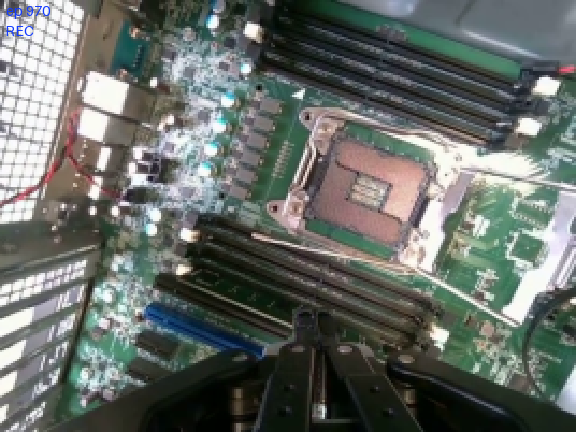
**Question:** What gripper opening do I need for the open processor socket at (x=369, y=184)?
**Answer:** about 61 mm

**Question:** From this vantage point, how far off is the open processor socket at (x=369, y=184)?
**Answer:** about 200 mm

